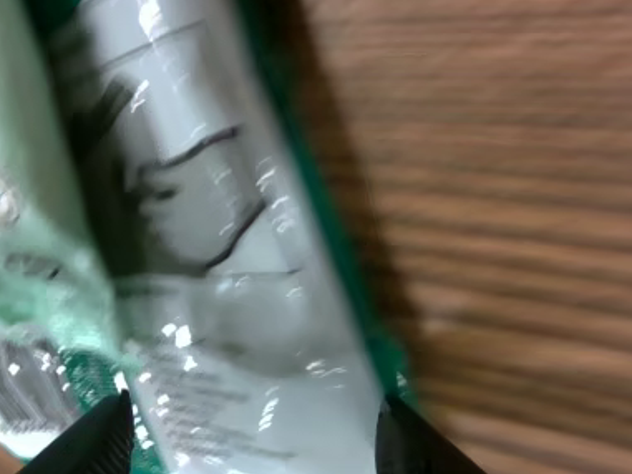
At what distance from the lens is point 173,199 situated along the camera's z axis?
0.272ft

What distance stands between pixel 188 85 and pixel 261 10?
0.020 metres

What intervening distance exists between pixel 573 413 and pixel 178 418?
72 mm

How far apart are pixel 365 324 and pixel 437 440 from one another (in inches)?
0.79

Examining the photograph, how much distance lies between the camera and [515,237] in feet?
0.274

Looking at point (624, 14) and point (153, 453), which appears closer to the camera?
point (624, 14)

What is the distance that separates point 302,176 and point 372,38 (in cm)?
2.2

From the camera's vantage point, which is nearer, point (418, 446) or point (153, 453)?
point (418, 446)

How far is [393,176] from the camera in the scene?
0.086 metres

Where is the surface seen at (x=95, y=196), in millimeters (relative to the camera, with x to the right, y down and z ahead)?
(-38, -7, 89)

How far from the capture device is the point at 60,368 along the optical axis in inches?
4.70

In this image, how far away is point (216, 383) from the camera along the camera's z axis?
3.91 inches

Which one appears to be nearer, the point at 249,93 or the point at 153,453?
the point at 249,93

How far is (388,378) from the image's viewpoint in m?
0.093

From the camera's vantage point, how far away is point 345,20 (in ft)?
0.255

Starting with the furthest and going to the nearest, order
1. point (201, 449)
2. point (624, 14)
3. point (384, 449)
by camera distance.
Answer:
point (201, 449)
point (384, 449)
point (624, 14)

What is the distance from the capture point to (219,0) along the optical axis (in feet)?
0.222

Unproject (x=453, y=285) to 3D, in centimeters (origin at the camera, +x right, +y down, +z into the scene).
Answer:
(2.2, 0.8, 9.1)

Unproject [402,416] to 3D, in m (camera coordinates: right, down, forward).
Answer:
(0.013, 0.028, 0.085)

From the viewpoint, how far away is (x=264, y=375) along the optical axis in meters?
0.094

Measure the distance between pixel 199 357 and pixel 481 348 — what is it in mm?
49

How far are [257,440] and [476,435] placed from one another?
0.040 meters

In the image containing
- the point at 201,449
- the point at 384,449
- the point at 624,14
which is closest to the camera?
the point at 624,14
